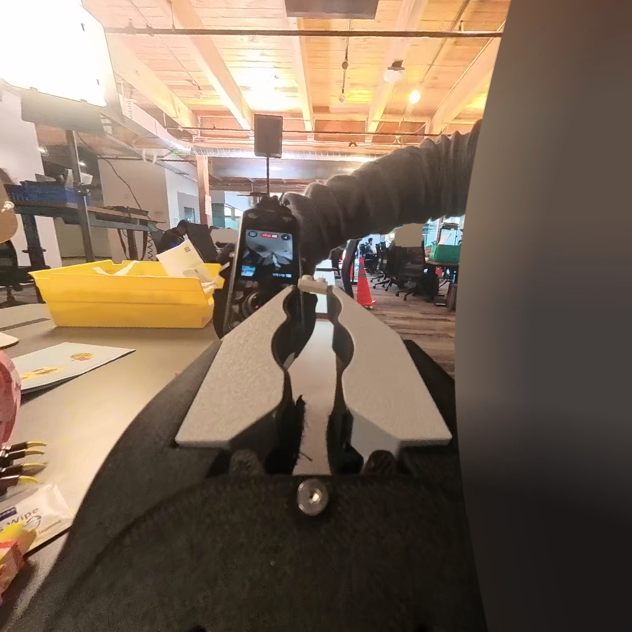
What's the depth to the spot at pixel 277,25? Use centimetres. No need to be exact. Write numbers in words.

Three hundred twenty-three centimetres.

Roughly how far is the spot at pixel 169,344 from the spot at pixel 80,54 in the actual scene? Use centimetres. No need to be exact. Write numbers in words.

Seventy-eight centimetres.

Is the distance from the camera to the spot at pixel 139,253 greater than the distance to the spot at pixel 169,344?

Yes.

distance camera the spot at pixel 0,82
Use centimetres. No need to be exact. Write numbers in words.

Sixty-six centimetres.

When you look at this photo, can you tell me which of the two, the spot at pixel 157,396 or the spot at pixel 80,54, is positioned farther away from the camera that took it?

The spot at pixel 80,54.

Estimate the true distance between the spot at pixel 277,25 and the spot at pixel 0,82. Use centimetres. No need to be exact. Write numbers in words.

Three hundred ninety-four centimetres.

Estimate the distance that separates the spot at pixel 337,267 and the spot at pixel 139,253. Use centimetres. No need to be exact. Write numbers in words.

Two hundred seventy-eight centimetres.

